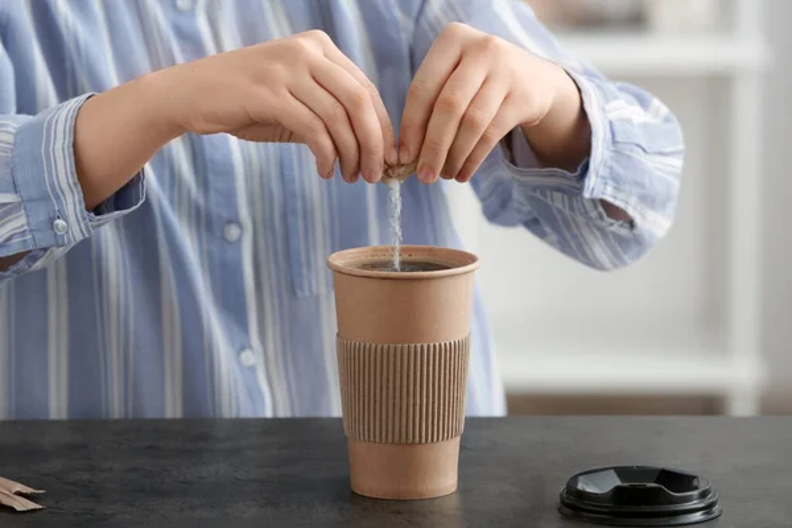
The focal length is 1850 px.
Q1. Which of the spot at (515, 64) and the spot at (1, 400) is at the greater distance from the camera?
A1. The spot at (1, 400)

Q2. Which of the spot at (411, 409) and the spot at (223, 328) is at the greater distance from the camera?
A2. The spot at (223, 328)

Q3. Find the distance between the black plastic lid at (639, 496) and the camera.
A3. 105.6 cm

